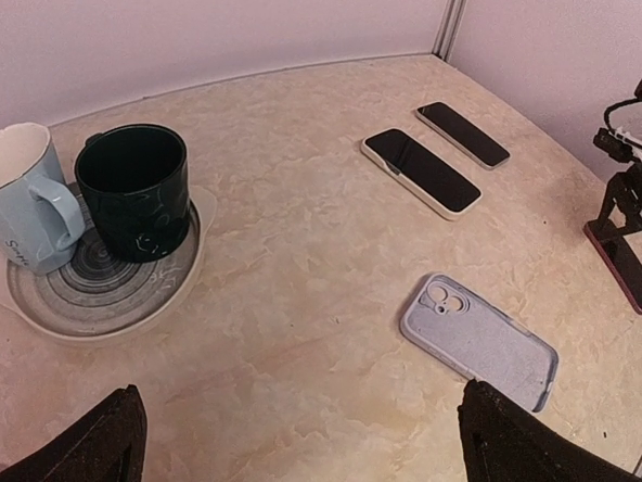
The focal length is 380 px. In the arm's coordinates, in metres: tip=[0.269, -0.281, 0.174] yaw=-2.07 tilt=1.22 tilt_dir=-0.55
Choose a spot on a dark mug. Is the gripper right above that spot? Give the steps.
Dark mug: at (132, 177)
Going straight down, the gripper lands at: (272, 475)
Error right in the picture ≈ -0.133 m
Error up in the picture ≈ 0.225 m
Picture right, in the arm's axes = (cos(yaw), sin(yaw)) = (cos(-2.07), sin(-2.07)) = (-0.479, -0.878)
Picture up, in the arm's axes = (-sin(yaw), cos(yaw)) = (0.878, -0.479)
Move = error right × picture right + error up × picture up = -0.133 × (-0.479, -0.878) + 0.225 × (0.878, -0.479) = (0.261, 0.009) m
Target = tip + move = (0.269, -0.281) + (0.261, 0.009) = (0.530, -0.272) m
Length of the move = √(0.261² + 0.009²) = 0.261 m
Lined up (within 0.02 m)? 0.261 ≥ 0.02, so no
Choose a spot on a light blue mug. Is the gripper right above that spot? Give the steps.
Light blue mug: at (26, 220)
Going straight down, the gripper lands at: (272, 475)
Error right in the picture ≈ -0.184 m
Error up in the picture ≈ 0.133 m
Picture right, in the arm's axes = (cos(yaw), sin(yaw)) = (cos(-2.07), sin(-2.07)) = (-0.479, -0.878)
Picture up, in the arm's axes = (-sin(yaw), cos(yaw)) = (0.878, -0.479)
Move = error right × picture right + error up × picture up = -0.184 × (-0.479, -0.878) + 0.133 × (0.878, -0.479) = (0.205, 0.098) m
Target = tip + move = (0.269, -0.281) + (0.205, 0.098) = (0.474, -0.183) m
Length of the move = √(0.205² + 0.098²) = 0.227 m
Lined up (within 0.02 m)? 0.227 ≥ 0.02, so no
